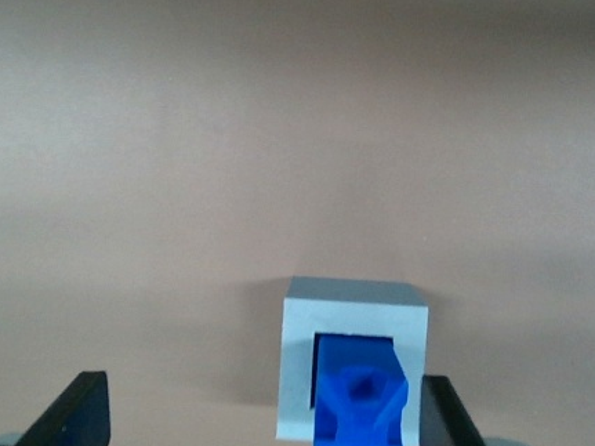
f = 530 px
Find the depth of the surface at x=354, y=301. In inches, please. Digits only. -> 13.3
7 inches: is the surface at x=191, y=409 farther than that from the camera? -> yes
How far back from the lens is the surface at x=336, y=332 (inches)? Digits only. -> 13.3
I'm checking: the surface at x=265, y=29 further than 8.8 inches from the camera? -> yes
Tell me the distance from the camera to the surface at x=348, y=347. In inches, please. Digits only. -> 12.5
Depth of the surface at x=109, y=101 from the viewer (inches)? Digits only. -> 16.2
